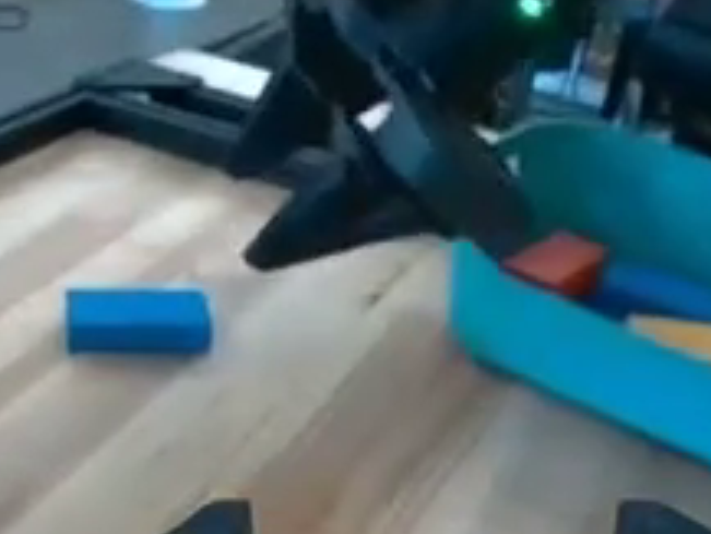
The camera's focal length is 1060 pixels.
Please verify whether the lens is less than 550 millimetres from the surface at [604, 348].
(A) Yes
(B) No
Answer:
(A)
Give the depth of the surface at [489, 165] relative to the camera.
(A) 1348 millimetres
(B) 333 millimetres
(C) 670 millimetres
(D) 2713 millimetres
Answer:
(B)
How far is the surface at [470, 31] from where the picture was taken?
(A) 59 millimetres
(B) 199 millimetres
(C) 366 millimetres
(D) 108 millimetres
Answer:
(C)
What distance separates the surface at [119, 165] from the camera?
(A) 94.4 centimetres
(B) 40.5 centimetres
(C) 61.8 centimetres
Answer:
(C)
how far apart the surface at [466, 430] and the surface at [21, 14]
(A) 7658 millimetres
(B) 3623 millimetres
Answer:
(B)
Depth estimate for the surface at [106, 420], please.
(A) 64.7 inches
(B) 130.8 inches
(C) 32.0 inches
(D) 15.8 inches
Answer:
(D)
